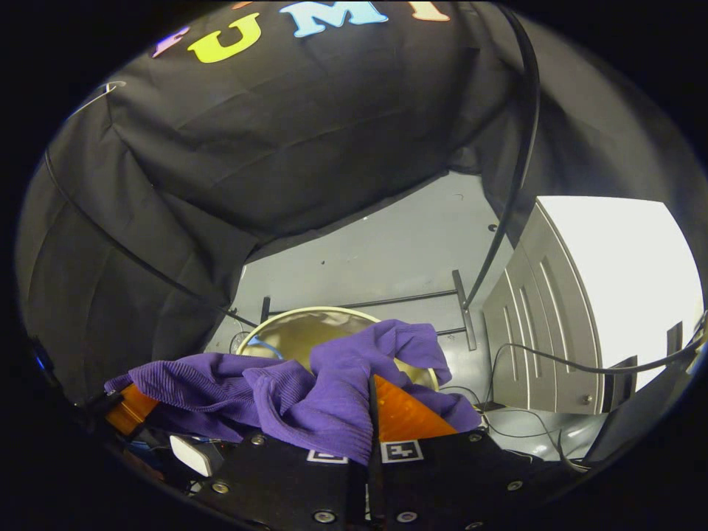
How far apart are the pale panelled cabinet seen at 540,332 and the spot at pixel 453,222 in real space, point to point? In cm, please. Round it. Estimated: 73 cm.
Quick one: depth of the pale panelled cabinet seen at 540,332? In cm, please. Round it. About 30 cm.
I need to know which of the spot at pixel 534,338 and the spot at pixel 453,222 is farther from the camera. The spot at pixel 453,222 lies farther out.
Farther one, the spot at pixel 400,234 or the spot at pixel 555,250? The spot at pixel 400,234 is deeper.
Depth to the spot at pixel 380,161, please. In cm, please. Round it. I'd estimate 94 cm.
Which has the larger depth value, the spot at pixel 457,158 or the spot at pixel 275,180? The spot at pixel 457,158, it's more distant.
